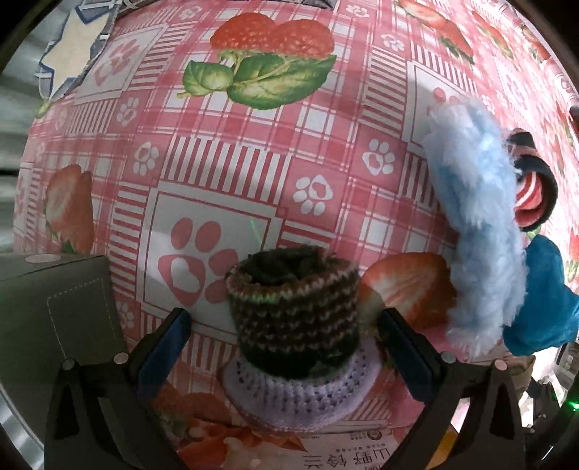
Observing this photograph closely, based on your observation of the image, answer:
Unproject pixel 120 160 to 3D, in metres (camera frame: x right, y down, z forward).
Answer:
(-0.097, -0.050, 0.097)

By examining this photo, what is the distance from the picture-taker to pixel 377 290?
0.107 m

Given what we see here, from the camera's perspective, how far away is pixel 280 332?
71 mm

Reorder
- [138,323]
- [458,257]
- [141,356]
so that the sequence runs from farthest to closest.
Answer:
1. [138,323]
2. [458,257]
3. [141,356]

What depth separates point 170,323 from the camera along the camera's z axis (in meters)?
0.090

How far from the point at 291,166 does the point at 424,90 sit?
0.104m

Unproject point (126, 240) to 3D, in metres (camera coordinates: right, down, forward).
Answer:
(-0.090, -0.003, 0.103)

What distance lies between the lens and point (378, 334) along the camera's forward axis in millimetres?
108

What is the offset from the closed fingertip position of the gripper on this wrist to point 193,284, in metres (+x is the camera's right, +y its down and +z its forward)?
(-0.047, -0.015, -0.024)

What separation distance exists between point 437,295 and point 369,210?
6.8 centimetres

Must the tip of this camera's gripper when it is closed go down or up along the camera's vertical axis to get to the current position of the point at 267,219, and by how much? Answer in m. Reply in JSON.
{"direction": "up", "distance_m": 0.047}

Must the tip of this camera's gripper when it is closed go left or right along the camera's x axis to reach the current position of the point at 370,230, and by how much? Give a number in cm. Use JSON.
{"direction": "right", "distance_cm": 4.3}

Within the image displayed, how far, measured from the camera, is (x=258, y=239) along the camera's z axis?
104 millimetres

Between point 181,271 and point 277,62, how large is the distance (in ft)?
0.411

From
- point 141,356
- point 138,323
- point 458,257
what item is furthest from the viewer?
point 138,323

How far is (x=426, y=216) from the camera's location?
103mm

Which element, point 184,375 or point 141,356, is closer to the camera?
point 141,356

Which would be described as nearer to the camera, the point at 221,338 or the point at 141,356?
the point at 141,356

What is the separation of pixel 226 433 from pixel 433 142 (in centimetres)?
20.6

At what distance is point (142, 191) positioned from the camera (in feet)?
0.329

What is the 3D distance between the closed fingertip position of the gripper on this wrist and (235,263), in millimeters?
44

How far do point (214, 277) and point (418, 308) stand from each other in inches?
4.50

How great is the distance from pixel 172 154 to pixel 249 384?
0.375 ft

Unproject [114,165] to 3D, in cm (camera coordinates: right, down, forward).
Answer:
(-10.1, -4.8, 9.8)

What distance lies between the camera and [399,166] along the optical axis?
100mm

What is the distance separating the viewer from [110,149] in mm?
96
